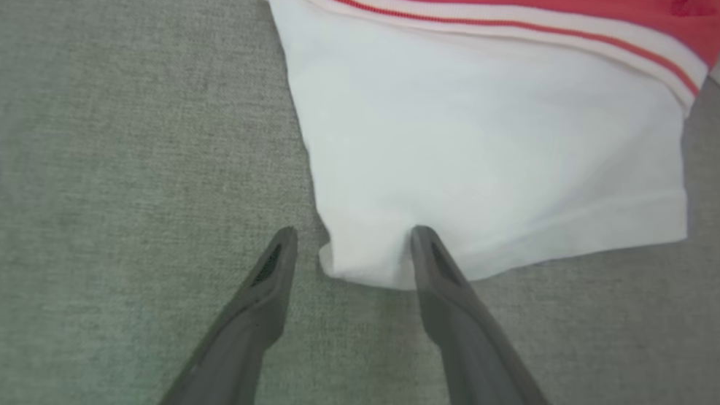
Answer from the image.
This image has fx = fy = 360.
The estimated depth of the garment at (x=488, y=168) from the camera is 0.122 m.
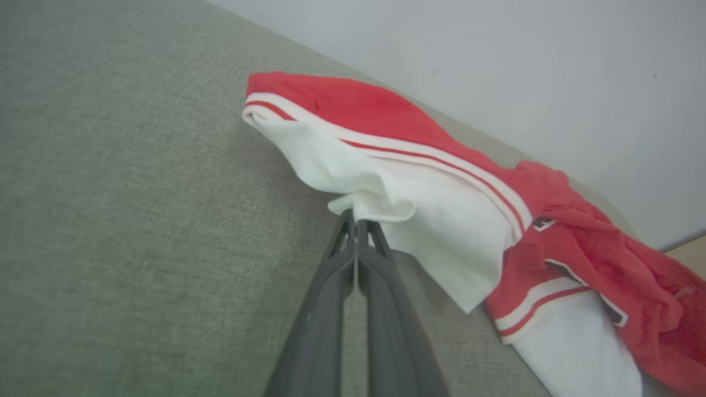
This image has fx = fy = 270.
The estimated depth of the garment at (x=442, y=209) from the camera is 0.123 m.
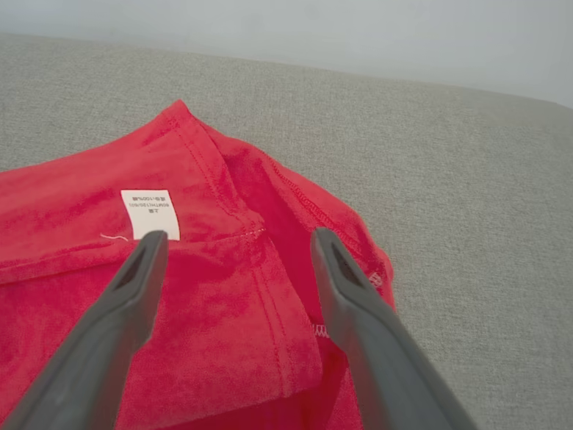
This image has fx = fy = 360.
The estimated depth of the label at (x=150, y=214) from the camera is 0.197 m.
